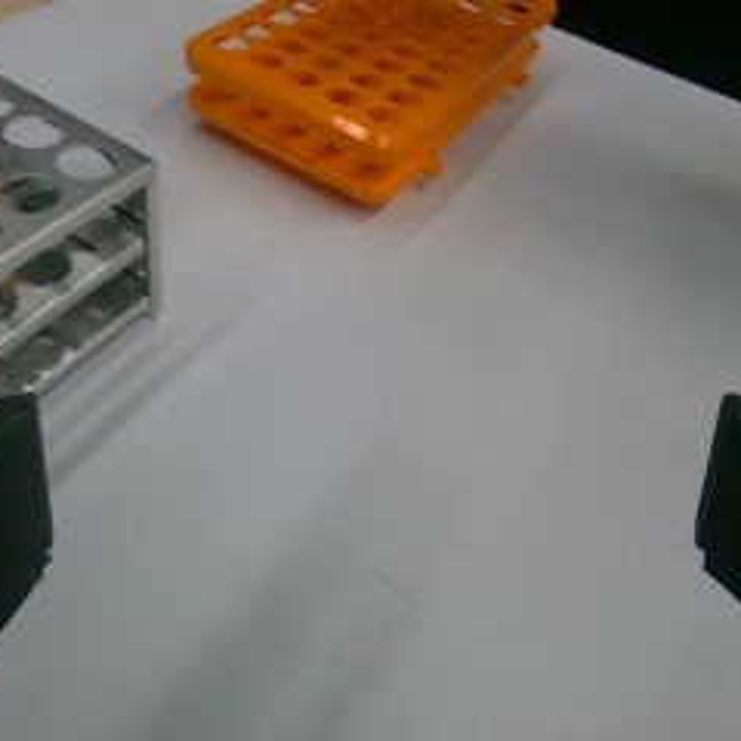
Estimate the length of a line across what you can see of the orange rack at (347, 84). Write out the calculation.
True span ≈ 17.0 cm
Opposite edges: (192, 101), (489, 101)
Span in the image = 489 - 192 = 297 px
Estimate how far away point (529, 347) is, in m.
0.302
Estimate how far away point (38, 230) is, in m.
0.196
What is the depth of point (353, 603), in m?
0.217
